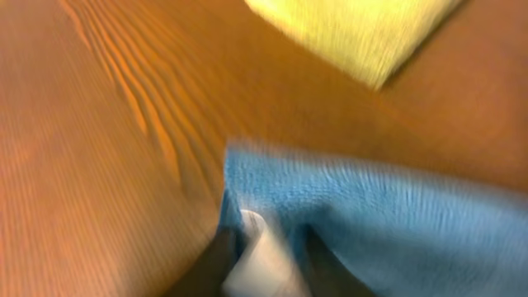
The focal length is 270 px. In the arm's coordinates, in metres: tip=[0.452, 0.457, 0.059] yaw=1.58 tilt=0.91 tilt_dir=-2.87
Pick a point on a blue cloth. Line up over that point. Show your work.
Blue cloth: pixel (424, 231)
Going straight down, the gripper lands at: (296, 256)
Offset right in the picture ≈ 0.064 m
Offset up in the picture ≈ 0.009 m
Picture right, in the arm's axes = (cos(yaw), sin(yaw)) = (cos(1.58), sin(1.58)) = (-0.009, 1.000)
Picture up, in the arm's axes = (-sin(yaw), cos(yaw)) = (-1.000, -0.009)
Move = offset right × picture right + offset up × picture up = 0.064 × (-0.009, 1.000) + 0.009 × (-1.000, -0.009) = (-0.010, 0.064) m
Target = tip + move = (0.452, 0.457) + (-0.010, 0.064) = (0.442, 0.521) m
Distance to move = √((-0.010)² + 0.064²) = 0.065 m
Already lined up (within 0.02 m)? 0.065 ≥ 0.02, so no
